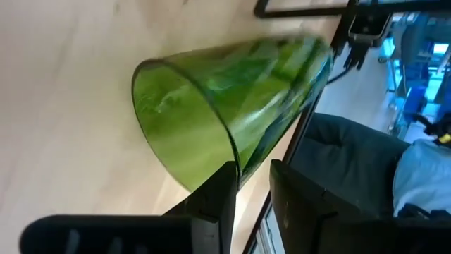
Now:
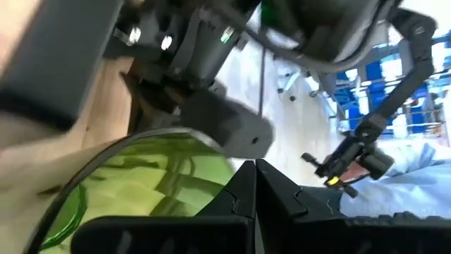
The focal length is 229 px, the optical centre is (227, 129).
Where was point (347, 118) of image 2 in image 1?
[406, 97]
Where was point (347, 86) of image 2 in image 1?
[426, 60]
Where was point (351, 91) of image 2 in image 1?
[430, 69]
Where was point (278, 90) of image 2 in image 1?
hidden
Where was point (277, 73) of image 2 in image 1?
hidden
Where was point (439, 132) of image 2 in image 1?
out of view
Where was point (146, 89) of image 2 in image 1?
moved
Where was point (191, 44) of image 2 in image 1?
moved
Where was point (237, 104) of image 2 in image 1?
moved
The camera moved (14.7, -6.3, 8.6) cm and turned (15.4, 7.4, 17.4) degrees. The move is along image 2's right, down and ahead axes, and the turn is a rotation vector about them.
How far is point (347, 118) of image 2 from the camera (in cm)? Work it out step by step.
Match in image 1: (406, 97)
Lens distortion: small
Without the rotation = (406, 97) rotated by (-15.4, -7.4, -17.4) degrees = (352, 116)
Shift in x = 352 − 347 = 5 px, too small to triangulate
Depth ≈ 356.6 cm
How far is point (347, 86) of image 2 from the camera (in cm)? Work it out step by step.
Match in image 1: (426, 60)
Lens distortion: small
Without the rotation = (426, 60) rotated by (-15.4, -7.4, -17.4) degrees = (353, 83)
Shift in x = 353 − 347 = 6 px, too small to triangulate
Depth ≈ 288.6 cm
